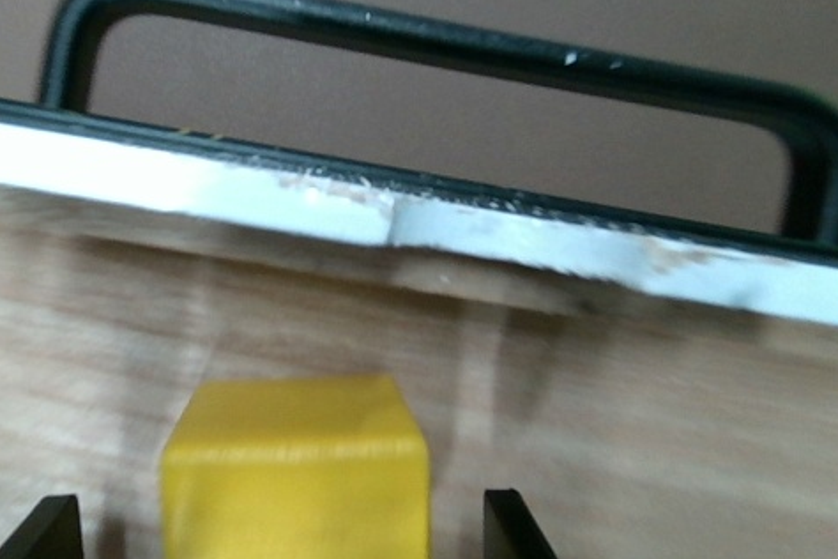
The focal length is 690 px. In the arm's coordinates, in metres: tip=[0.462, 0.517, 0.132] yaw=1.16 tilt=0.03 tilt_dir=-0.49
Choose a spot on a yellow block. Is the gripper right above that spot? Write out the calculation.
Yellow block: pixel (297, 536)
Going straight down, the gripper lands at: (282, 503)
Offset right in the image ≈ 0.006 m
Offset up in the image ≈ 0.017 m (measured parallel to the ground, though from here the point appears below the landing spot)
Image right, in the arm's axes = (cos(yaw), sin(yaw)) = (cos(1.16), sin(1.16)) = (0.399, 0.917)
Image up, in the arm's axes = (-sin(yaw), cos(yaw)) = (-0.917, 0.399)
Move = offset right · image right + offset up · image up = 0.006 · (0.399, 0.917) + 0.017 · (-0.917, 0.399) = (-0.013, 0.012) m
Goal = tip + move = (0.462, 0.517) + (-0.013, 0.012) = (0.449, 0.529) m
Length of the move = √((-0.013)² + 0.012²) = 0.018 m
Lined up (within 0.02 m)? 0.018 < 0.02, so yes
